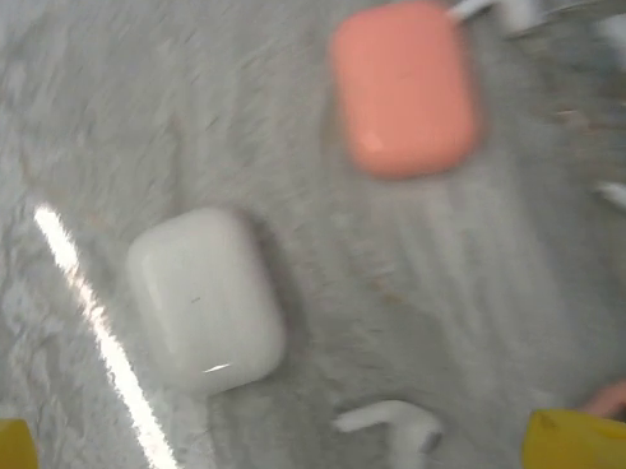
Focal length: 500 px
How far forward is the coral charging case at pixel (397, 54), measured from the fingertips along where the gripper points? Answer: Around 10.5cm
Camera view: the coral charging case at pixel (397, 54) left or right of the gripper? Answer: Right
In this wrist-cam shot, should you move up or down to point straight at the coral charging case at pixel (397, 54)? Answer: Up
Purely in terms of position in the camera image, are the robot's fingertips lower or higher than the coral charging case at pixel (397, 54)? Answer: Lower
